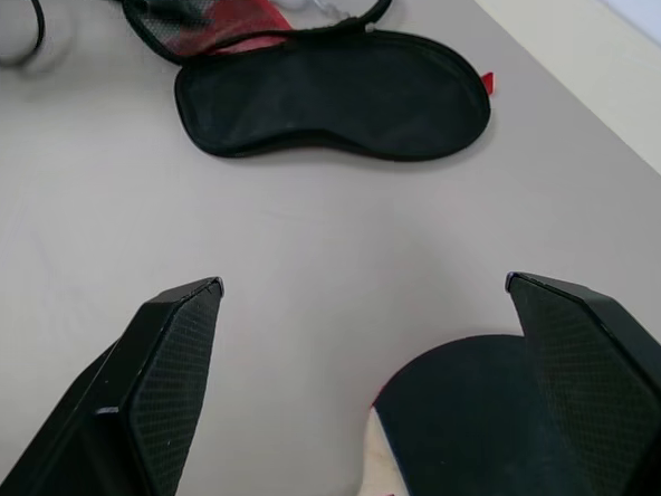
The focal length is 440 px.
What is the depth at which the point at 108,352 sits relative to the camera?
2.74 inches

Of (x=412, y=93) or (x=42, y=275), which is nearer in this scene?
(x=42, y=275)

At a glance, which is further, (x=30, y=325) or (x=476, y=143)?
(x=476, y=143)

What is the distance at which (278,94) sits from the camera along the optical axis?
1.177 feet

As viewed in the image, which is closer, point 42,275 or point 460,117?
point 42,275

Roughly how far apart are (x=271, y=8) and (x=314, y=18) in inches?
1.69

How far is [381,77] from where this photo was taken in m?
0.393

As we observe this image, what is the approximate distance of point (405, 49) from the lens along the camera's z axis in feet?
1.380

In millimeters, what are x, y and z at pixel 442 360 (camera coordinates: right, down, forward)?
(63, 63, 249)

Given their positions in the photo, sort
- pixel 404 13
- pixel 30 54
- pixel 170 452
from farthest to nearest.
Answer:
pixel 404 13
pixel 30 54
pixel 170 452

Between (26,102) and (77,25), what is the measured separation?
0.098m

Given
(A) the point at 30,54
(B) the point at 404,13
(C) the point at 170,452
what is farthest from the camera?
(B) the point at 404,13

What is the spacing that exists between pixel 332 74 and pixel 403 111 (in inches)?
2.78

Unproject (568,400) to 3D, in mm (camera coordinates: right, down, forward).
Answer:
(44, 28, 82)

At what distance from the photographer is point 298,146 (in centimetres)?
34.2

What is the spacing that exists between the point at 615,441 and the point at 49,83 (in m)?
0.403

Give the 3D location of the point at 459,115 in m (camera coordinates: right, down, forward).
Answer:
(0.112, -0.115, 0.384)

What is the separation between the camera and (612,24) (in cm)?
54.4

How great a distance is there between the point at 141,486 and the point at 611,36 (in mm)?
654

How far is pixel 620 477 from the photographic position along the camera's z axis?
0.067 meters

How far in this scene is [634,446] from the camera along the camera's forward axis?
0.209 ft

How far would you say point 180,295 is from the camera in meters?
0.084

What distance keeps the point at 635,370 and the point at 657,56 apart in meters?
0.616
